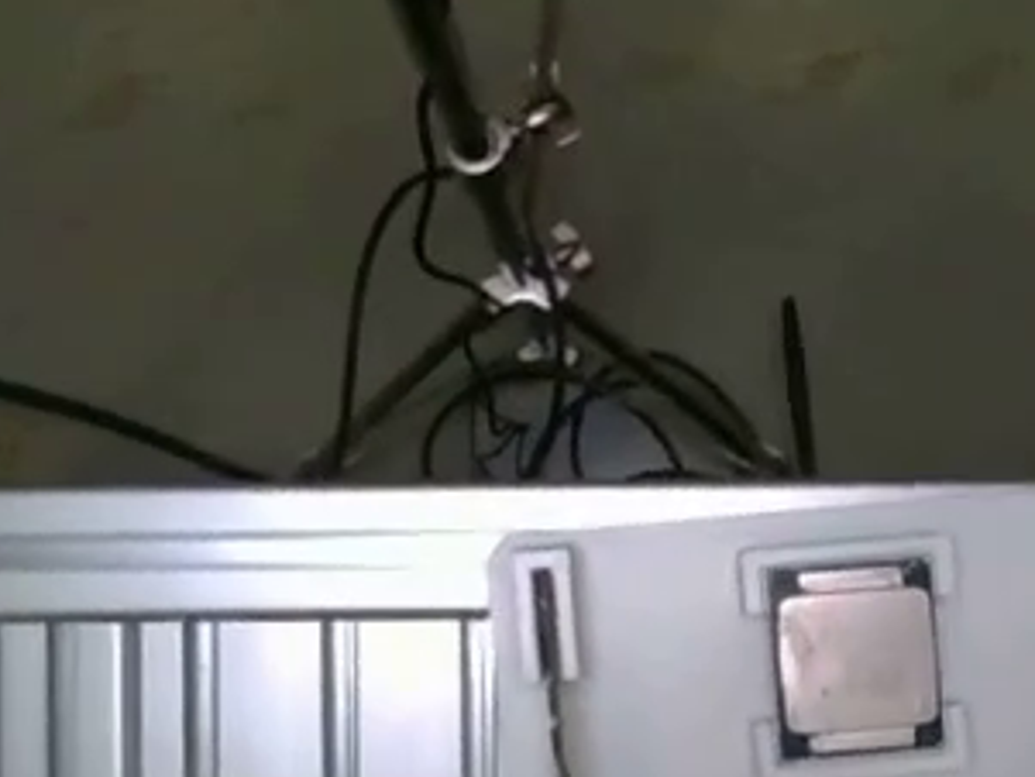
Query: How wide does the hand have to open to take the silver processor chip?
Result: approximately 43 mm
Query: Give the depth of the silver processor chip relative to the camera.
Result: approximately 366 mm
